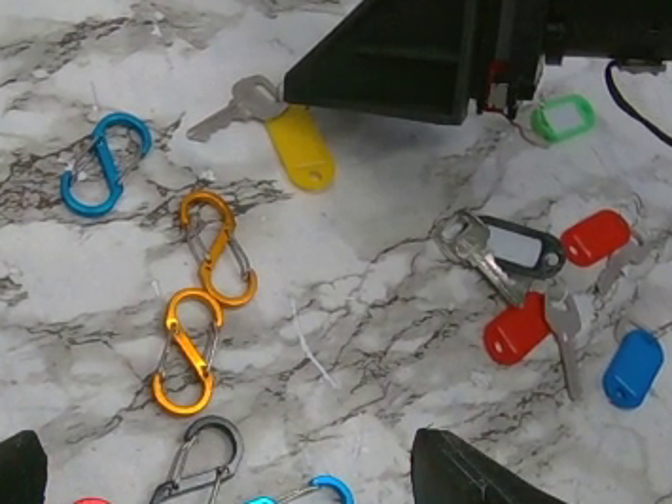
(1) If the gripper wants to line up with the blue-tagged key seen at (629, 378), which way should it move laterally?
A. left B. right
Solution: B
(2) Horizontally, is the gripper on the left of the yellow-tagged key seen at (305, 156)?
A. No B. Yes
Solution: B
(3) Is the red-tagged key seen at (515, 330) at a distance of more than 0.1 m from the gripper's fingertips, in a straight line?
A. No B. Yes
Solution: B
